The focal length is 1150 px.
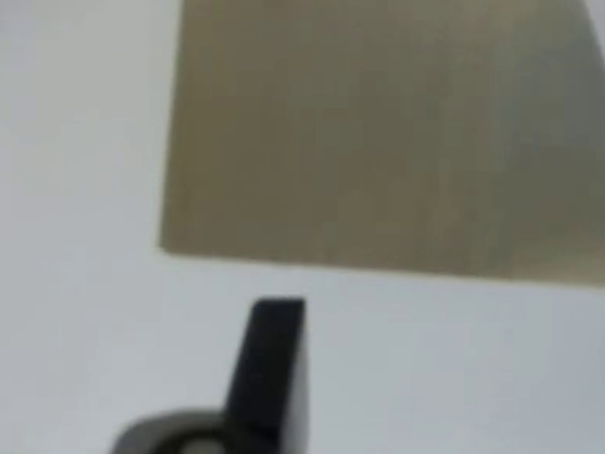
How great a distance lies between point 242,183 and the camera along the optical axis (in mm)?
142

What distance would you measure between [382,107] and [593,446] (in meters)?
0.17

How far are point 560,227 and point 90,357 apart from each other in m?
0.15

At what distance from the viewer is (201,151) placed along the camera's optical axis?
141 millimetres

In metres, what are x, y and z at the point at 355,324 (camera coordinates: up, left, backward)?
(-0.023, -0.013, -0.272)

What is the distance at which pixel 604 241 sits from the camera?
0.15m

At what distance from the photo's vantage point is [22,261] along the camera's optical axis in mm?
260

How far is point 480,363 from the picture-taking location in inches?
10.95

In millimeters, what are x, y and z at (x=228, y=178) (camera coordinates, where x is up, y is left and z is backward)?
(6, 9, -142)

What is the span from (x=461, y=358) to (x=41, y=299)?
3.88 inches

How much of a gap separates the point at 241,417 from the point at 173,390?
0.15 meters

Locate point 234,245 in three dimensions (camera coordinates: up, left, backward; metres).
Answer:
(-0.002, 0.008, -0.143)

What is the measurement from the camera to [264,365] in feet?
0.45

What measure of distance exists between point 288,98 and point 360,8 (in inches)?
0.55

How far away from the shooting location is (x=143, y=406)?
270 mm

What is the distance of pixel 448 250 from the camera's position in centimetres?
14.7

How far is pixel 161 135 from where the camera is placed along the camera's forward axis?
10.14 inches
